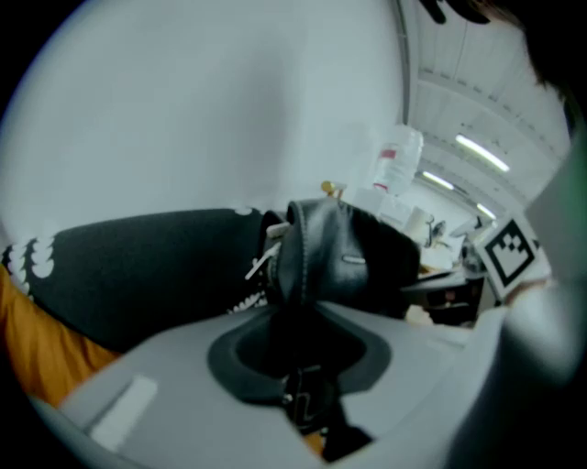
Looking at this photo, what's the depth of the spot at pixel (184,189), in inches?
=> Approximately 8 inches
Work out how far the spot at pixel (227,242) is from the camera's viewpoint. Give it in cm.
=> Approximately 26 centimetres
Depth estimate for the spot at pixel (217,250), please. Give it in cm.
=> Approximately 24 centimetres
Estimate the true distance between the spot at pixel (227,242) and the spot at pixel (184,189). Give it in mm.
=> Approximately 129 millimetres
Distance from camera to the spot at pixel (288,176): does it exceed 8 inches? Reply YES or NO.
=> YES
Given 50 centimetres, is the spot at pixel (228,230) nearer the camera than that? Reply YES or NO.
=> YES
